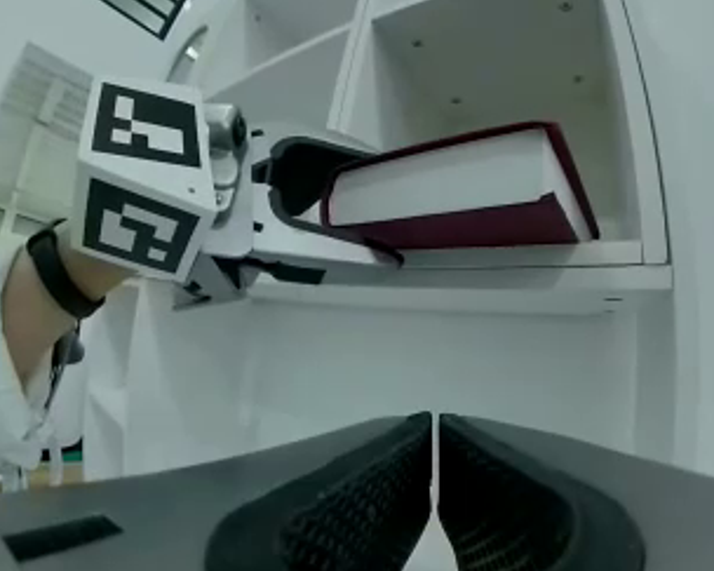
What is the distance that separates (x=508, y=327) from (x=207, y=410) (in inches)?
22.51

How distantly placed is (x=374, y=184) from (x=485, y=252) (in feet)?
0.283

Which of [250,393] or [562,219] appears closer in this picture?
[562,219]

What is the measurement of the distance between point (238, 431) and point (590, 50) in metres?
0.887

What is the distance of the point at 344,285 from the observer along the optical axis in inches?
9.58

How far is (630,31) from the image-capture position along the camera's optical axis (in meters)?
0.179

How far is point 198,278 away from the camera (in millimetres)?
202

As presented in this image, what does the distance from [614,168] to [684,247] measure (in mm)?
179

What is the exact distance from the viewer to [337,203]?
0.795ft

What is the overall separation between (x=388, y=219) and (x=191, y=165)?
0.111m

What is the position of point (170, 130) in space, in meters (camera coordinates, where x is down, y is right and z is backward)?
(-0.073, -0.095, -0.164)

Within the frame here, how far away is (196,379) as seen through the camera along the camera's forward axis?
2.171ft

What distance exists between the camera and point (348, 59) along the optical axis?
0.367 m

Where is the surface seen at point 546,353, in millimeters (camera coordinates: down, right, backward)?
(93, 237, -410)

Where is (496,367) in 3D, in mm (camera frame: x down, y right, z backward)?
(114, 183, -448)

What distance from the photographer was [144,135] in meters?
0.152

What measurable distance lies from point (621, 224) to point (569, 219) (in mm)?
261

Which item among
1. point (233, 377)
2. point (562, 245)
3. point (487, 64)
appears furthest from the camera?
point (233, 377)

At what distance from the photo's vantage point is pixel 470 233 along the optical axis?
0.207 m

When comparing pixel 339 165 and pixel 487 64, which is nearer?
pixel 339 165

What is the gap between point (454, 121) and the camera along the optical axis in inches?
20.52

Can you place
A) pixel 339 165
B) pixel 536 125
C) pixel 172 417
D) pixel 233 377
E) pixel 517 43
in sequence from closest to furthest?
pixel 536 125 → pixel 339 165 → pixel 517 43 → pixel 172 417 → pixel 233 377

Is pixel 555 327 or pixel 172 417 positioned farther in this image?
pixel 172 417
